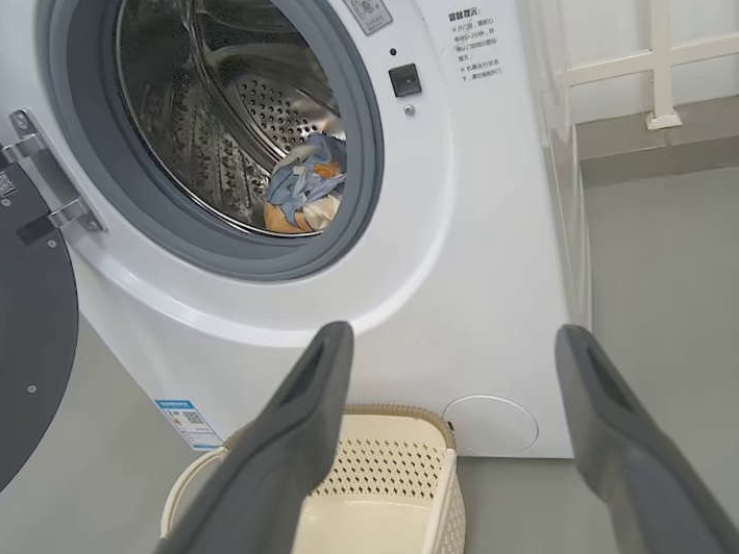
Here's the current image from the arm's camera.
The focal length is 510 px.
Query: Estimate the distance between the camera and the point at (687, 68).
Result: 39.4 in
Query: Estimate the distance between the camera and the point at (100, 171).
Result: 20.5 in
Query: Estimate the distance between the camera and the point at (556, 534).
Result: 18.9 in
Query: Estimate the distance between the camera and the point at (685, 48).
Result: 37.0 in
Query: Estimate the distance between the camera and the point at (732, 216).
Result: 31.3 in
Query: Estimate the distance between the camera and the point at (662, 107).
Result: 39.0 in
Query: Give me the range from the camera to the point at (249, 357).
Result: 23.5 in
